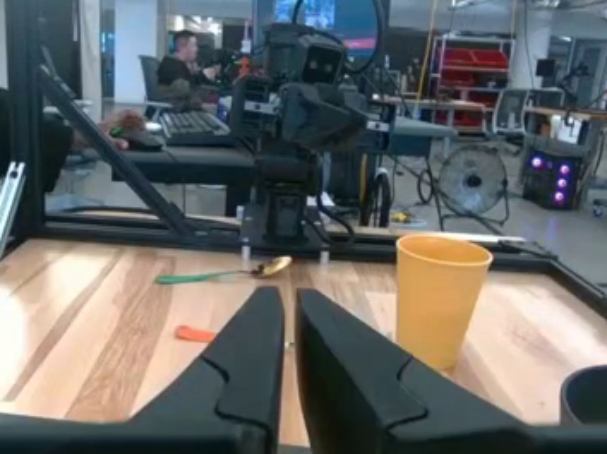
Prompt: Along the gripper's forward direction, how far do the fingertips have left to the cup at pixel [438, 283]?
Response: 32.5 cm forward.

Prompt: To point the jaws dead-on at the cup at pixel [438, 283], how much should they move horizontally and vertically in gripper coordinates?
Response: The gripper should go 16.0 cm to the right and 16.4 cm down.

